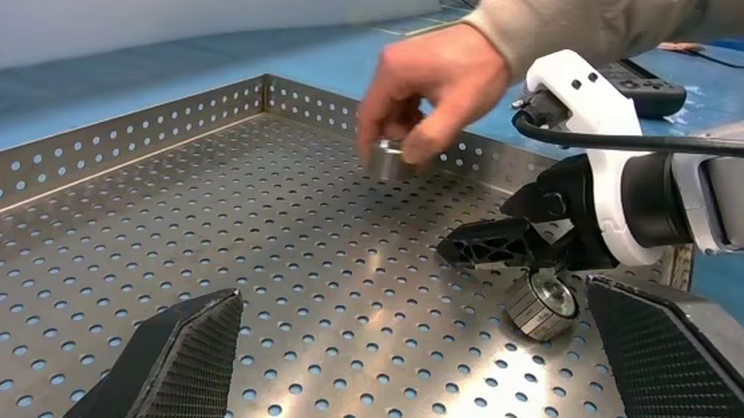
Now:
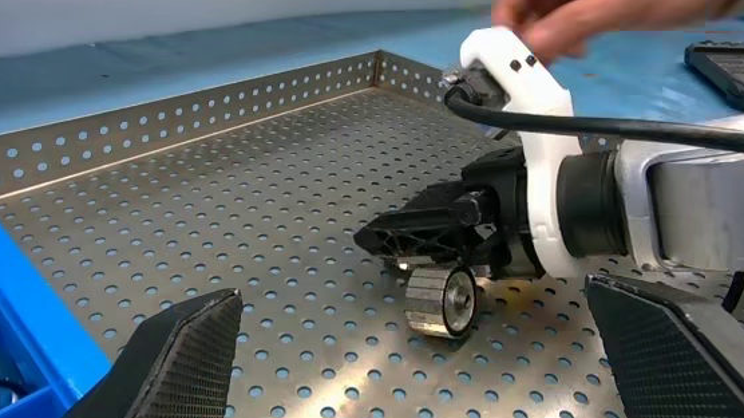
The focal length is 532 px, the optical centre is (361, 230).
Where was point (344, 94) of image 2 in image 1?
[232, 122]
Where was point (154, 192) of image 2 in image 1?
[12, 256]
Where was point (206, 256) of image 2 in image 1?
[78, 328]
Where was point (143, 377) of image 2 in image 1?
on the gripper
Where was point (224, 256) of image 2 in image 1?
[99, 326]
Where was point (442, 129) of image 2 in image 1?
[337, 153]
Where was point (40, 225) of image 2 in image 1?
out of view
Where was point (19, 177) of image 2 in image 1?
out of view
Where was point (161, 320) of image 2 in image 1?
on the gripper
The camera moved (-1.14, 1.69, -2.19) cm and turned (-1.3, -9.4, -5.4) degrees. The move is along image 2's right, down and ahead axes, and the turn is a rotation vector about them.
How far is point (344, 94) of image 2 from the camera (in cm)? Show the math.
Match in image 1: (232, 122)
Lens distortion: small
With the camera's turn undone = (232, 122) rotated by (1.3, 9.4, 5.4) degrees = (332, 105)
Disparity in x = 332 - 344 = -12 px
Pixels from centre = 332 - 361 = -29 px
Depth = (focal length * move right - pixels from centre * move ahead) / disparity = (532 * (-1.14) - (-29) * (-2.19)) / (-12) = (-606.48 - 63.51) / (-12) = -669.99 / (-12) = 55.8 cm
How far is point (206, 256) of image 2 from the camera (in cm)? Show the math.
Match in image 1: (78, 328)
Lens distortion: small
With the camera's turn undone = (78, 328) rotated by (1.3, 9.4, 5.4) degrees = (176, 288)
Disparity in y = 288 - 256 = 32 px
Pixels from centre = 288 - 230 = 58 px
Depth = (focal length * move down - pixels from centre * move ahead) / disparity = (532 * 1.69 - 58 * (-2.19)) / 32 = (899.08 - (-127.02)) / 32 = 1026.1 / 32 = 32.1 cm
